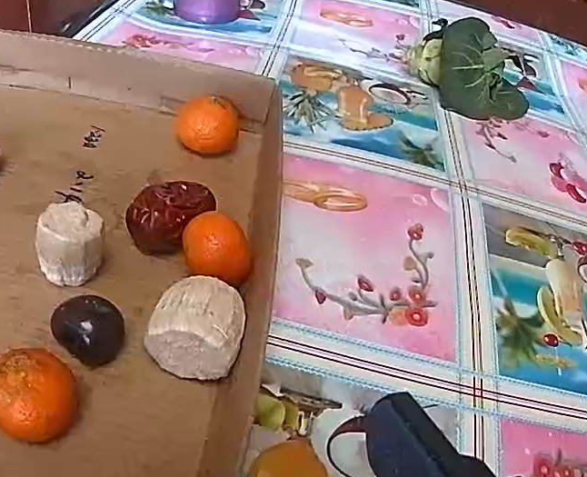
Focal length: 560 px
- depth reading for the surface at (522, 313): 10.8 in.
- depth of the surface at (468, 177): 13.9 in.
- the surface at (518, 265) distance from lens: 11.9 in.
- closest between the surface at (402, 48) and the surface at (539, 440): The surface at (539, 440).
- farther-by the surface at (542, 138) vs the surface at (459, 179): 3.1 in.
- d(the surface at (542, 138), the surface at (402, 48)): 6.4 in.
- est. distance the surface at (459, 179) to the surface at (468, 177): 0.4 in.
